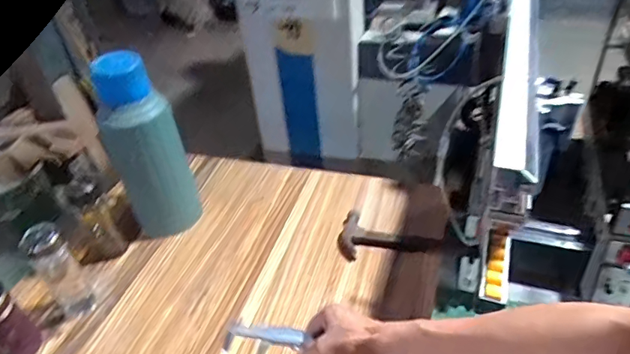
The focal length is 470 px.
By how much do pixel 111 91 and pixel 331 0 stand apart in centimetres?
61.2

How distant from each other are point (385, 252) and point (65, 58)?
223.2 centimetres

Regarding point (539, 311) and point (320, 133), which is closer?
point (539, 311)

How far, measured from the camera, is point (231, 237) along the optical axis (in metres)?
1.079

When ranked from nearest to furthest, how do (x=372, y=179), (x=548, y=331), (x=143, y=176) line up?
(x=548, y=331)
(x=143, y=176)
(x=372, y=179)

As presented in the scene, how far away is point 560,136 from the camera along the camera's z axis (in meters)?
0.738

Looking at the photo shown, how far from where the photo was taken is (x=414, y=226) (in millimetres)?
1200

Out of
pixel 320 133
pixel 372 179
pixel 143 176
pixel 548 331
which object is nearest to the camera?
pixel 548 331

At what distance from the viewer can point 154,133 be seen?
979 millimetres

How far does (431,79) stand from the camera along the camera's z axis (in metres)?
1.336

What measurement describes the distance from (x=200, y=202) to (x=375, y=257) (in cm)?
46.1

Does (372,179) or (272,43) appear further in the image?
(272,43)

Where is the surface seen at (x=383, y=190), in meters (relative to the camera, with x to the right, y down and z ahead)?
(0.175, 0.034, 1.197)

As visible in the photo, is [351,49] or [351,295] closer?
[351,295]

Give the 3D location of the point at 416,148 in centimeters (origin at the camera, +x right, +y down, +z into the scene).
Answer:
(32.5, -9.0, 150.0)

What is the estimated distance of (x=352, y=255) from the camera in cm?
100.3

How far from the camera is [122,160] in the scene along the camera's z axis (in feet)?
3.268

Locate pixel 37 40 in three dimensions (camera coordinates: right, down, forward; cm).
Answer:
(-143.6, -70.5, 242.9)

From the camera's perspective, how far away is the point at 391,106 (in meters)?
1.454

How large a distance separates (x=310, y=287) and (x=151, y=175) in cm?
42.2

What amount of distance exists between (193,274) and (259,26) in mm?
766

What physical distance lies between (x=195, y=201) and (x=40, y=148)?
1594mm

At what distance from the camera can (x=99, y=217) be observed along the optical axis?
1.055m
